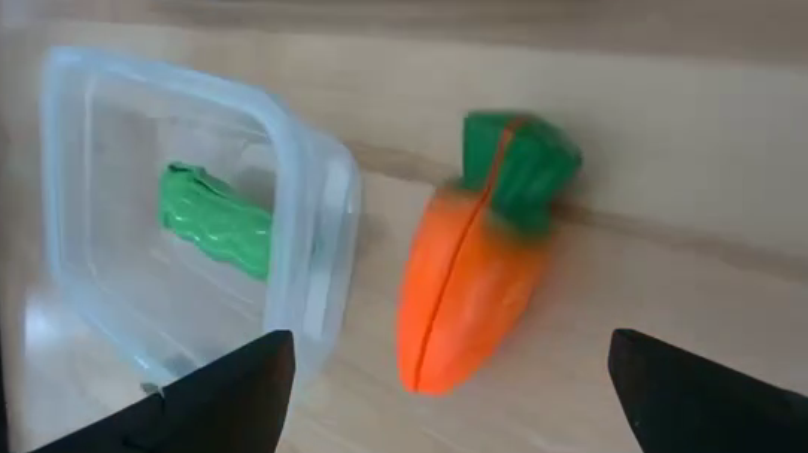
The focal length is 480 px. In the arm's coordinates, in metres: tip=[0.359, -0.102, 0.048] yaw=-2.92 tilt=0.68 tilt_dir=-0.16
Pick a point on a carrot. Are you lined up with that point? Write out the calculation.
Carrot: at (471, 289)
Spot straight below the gripper: (512, 331)
Gap right in the image ≈ -0.005 m
Gap up in the image ≈ 0.012 m
Image right, in the arm's axes = (cos(yaw), sin(yaw)) = (cos(-2.92), sin(-2.92)) = (-0.976, -0.220)
Image up, in the arm's axes = (-sin(yaw), cos(yaw)) = (0.220, -0.976)
Move = gap right × image right + gap up × image up = -0.005 × (-0.976, -0.220) + 0.012 × (0.220, -0.976) = (0.008, -0.011) m
Target = tip + move = (0.359, -0.102) + (0.008, -0.011) = (0.367, -0.113) m
Length of the move = √(0.008² + (-0.011)²) = 0.014 m
Lined up (within 0.02 m)? 0.014 < 0.02, so yes
